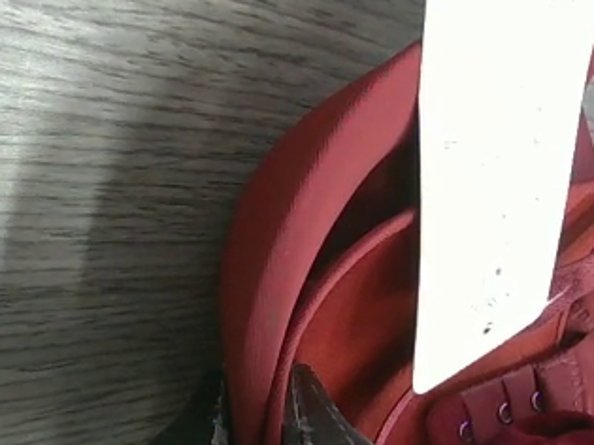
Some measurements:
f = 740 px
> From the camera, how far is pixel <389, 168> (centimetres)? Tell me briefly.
The range from the camera to pixel <389, 168> is 13.1 centimetres.
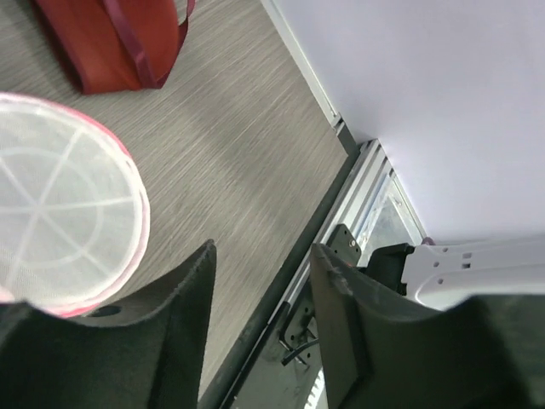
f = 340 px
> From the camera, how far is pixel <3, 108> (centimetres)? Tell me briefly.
The range from the camera to pixel <3, 108> is 23.2 centimetres.
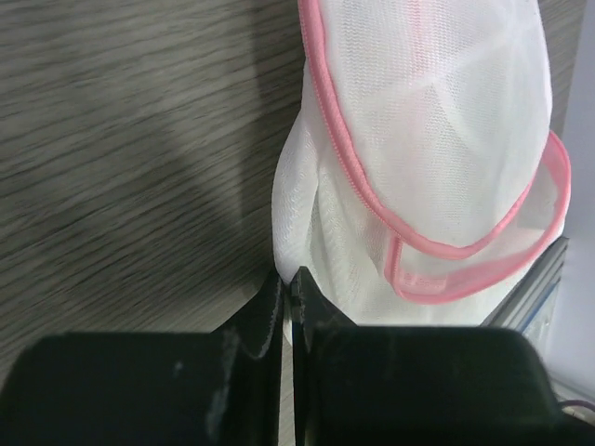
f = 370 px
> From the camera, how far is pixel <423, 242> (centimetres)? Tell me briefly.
The range from the camera to pixel <423, 242> is 16.5 centimetres.
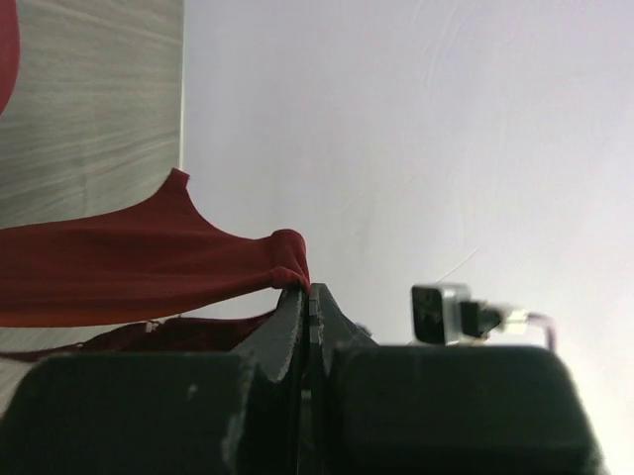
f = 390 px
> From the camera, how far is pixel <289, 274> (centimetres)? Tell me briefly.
The range from the camera to pixel <289, 274> is 15.3 centimetres.
